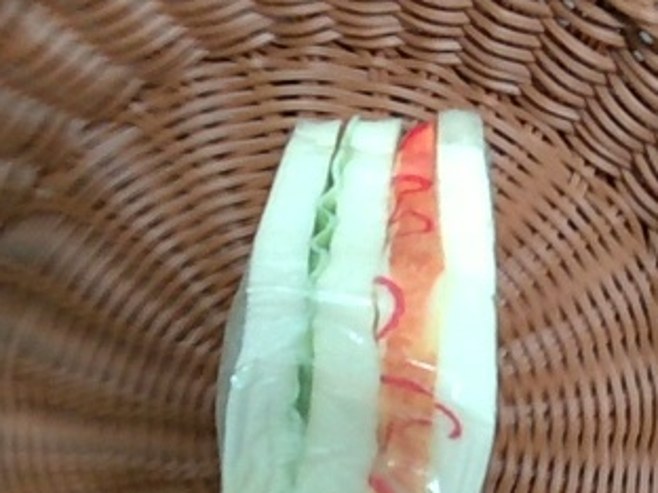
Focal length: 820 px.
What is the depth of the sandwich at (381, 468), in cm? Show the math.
Actual size ~ 4.9 cm
Opposite edges: (222, 468), (488, 468)
Apparent size = 488 - 222 = 266 px
Distance from the camera = focal length * actual size / apparent size = 820 * 4.9 / 266 = 15.1 cm
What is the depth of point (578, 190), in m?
0.238
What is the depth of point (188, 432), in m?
0.248
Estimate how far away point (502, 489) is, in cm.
24.9
